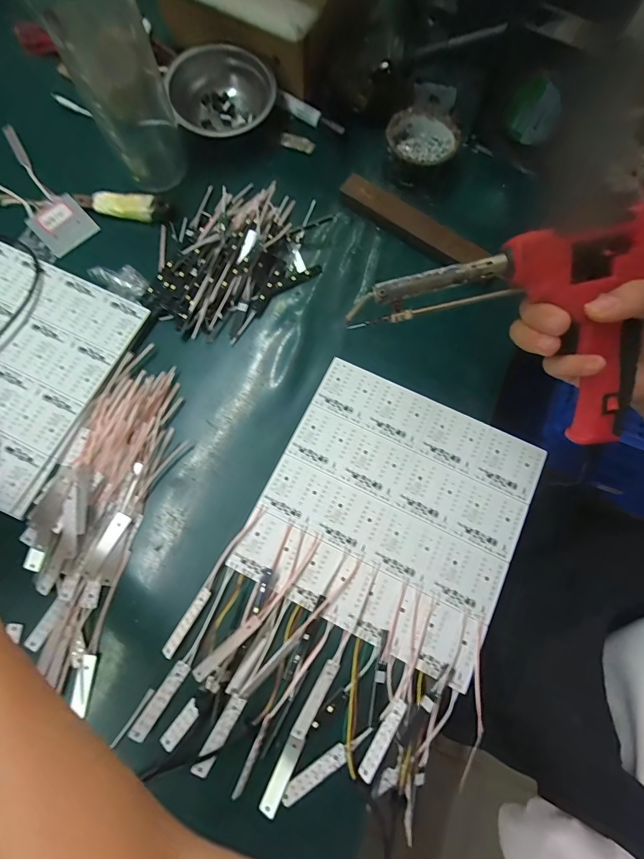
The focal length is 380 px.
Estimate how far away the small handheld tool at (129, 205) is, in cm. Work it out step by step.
Opposite edges: (74, 199), (172, 209)
Real size across the view ≈ 11.3 cm
Size in the image = √((172 - 74)² + (209 - 199)²) = 99 px
Depth = focal length × real size / size in the image = 380 × 11.3 / 99 = 43.4 cm
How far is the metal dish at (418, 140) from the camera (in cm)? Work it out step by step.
Opposite edges: (385, 136), (460, 136)
Real size across the view ≈ 8.6 cm
Size in the image = 460 - 385 = 75 px
Depth = focal length × real size / size in the image = 380 × 8.6 / 75 = 43.6 cm
